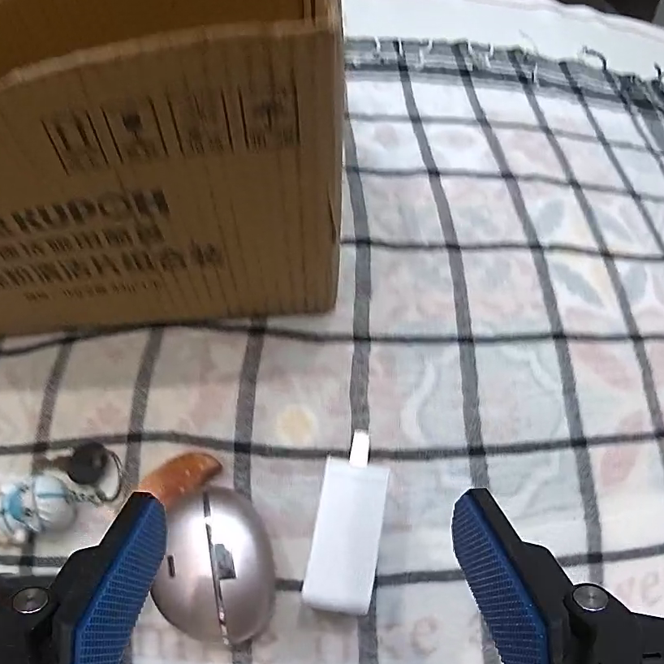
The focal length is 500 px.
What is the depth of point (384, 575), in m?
0.19
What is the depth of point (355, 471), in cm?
16.9
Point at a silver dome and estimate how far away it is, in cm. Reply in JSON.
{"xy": [214, 568], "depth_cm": 16.7}
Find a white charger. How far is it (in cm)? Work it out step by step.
Location: (347, 536)
Edge pixels: (315, 516), (382, 527)
Size in pixels = √((382 - 315)² + (527 - 516)²) = 68 px
Physical size ≈ 2.2 cm
Distance from the camera = focal length · physical size / size in pixels = 500 · 2.2 / 68 = 16.2 cm
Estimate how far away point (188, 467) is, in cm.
20.4
